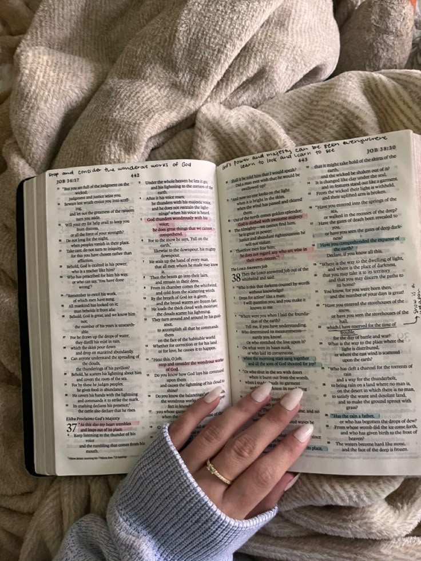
The estimated length of the black book cover is 8 inches.
The breadth of the book page at column 131, row 306 is about 4 inches.
At full length, the book page at column 131, row 306 measures close to 8 inches.
The distance between the lens and the book page at column 131, row 306 is 20 inches.
